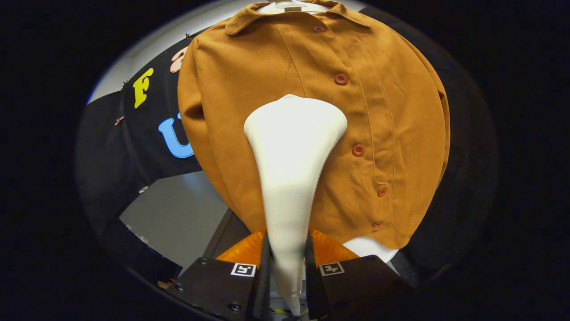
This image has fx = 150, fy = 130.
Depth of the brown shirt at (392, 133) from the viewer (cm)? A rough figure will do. 15
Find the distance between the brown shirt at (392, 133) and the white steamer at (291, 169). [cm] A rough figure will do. 14
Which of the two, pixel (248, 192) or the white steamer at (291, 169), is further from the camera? pixel (248, 192)
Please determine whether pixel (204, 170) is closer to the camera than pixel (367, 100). Nope
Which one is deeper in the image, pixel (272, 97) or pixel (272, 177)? pixel (272, 97)
